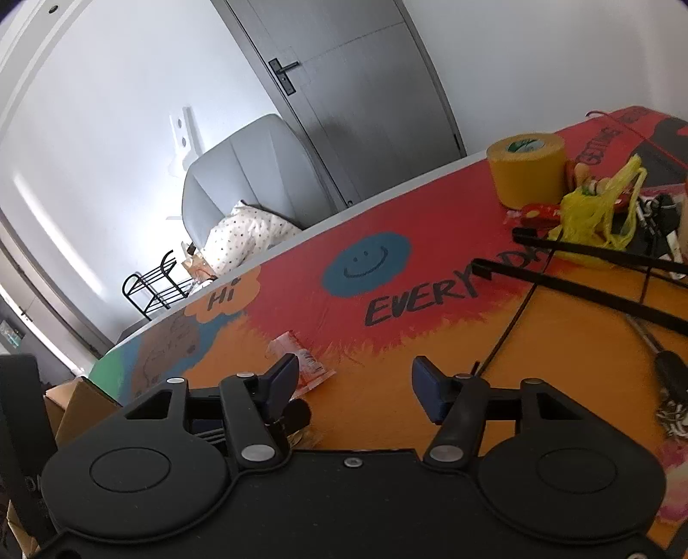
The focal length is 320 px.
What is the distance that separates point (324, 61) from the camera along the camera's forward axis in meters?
1.43

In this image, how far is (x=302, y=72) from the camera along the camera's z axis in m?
1.46

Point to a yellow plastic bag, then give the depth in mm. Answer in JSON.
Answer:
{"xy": [598, 215], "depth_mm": 178}

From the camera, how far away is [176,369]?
0.35 meters

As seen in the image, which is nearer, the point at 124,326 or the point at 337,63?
the point at 337,63

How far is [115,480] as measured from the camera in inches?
1.51

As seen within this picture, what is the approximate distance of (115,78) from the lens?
1262 mm

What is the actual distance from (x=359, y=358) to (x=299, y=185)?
755mm

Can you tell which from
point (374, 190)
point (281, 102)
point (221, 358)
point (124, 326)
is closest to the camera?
point (221, 358)

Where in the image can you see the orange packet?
(297,353)

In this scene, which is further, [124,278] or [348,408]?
[124,278]

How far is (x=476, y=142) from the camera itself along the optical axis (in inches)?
59.07

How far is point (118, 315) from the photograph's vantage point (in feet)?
7.81

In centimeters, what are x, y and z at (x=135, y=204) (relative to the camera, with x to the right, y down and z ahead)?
(-149.5, -54.8, 178.9)

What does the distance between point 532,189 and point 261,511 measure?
0.30 m

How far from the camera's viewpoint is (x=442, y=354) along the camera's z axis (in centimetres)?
20.6

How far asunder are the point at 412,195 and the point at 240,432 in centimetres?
36.5

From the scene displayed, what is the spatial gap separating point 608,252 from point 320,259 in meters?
0.29

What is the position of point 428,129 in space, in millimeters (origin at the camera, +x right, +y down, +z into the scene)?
(443, -911, 1703)
